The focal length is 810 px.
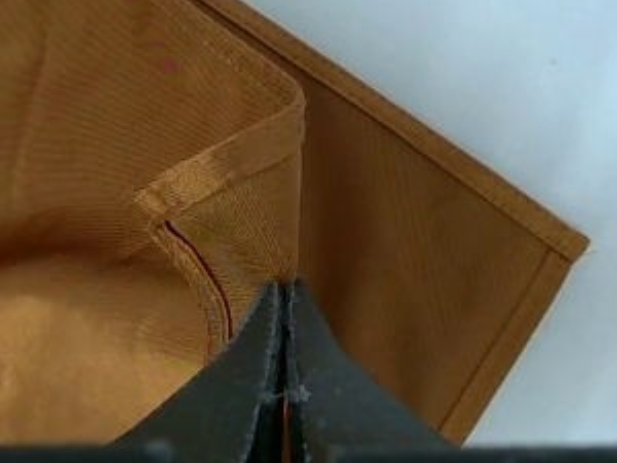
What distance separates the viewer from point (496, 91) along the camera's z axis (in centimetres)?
26.1

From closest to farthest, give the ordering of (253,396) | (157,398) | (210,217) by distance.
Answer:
(253,396) → (210,217) → (157,398)

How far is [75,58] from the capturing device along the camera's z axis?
10.28 inches

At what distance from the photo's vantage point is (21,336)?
26.1cm

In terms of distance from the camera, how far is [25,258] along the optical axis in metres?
0.261

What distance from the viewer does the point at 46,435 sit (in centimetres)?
26.1

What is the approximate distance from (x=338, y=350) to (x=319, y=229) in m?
0.149

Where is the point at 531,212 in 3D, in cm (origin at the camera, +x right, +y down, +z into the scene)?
(7.1, -0.6, 25.9)

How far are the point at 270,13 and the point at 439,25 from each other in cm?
5.6

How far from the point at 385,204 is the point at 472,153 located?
0.033 meters

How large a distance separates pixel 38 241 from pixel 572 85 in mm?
182

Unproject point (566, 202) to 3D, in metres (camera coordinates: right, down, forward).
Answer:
(0.083, -0.010, 0.261)

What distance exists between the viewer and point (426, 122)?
26.1 cm

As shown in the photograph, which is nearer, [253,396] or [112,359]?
[253,396]

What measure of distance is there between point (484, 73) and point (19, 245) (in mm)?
162

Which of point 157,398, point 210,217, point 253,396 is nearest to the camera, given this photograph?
point 253,396

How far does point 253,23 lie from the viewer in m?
0.260

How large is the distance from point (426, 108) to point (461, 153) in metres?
0.019

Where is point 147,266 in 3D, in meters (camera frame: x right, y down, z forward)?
(-0.052, 0.011, 0.260)

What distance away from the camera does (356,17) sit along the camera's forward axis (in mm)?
262

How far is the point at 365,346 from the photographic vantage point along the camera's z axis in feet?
0.852

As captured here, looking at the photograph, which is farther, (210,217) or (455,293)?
(455,293)

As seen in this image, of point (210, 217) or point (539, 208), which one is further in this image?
point (539, 208)
